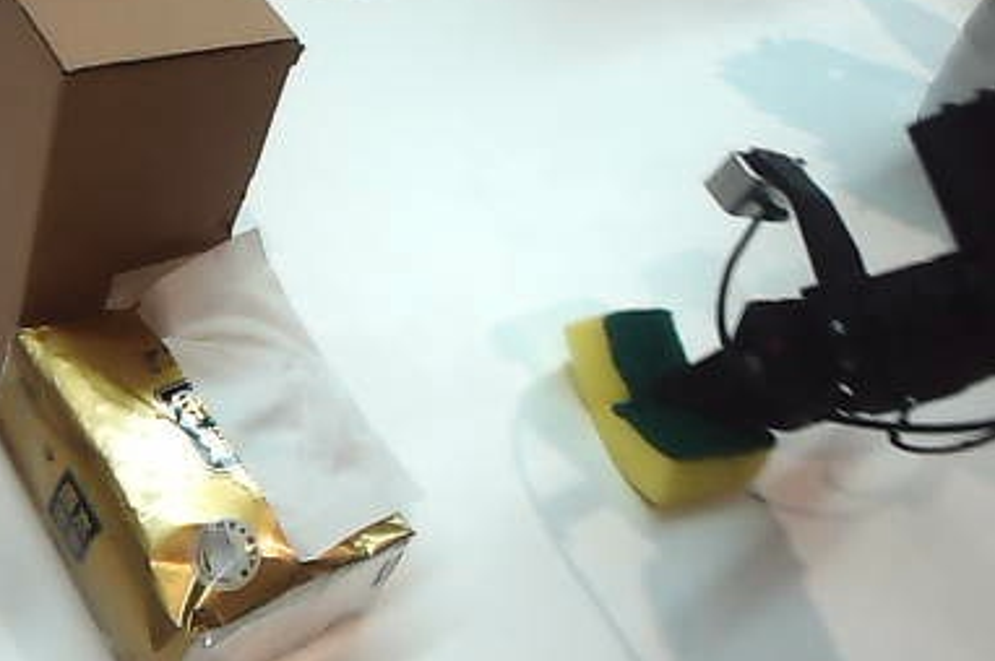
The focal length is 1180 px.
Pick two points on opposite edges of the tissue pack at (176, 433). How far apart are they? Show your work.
Real span ≈ 13.9 cm
Opposite edges: (111, 312), (292, 646)
Span in pixels = √((292 − 111)² + (646 − 312)²) = 380 px
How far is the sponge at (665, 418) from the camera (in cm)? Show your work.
Real span ≈ 10.5 cm
Opposite edges: (584, 320), (727, 493)
Span in pixels = √((727 − 584)² + (493 − 320)²) = 224 px
Distance from the camera = focal length × real span ÷ span in pixels = 1180 × 10.5 ÷ 224 = 55.3 cm
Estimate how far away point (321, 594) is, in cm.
41.5
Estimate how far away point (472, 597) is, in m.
0.49
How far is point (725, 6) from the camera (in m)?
0.98
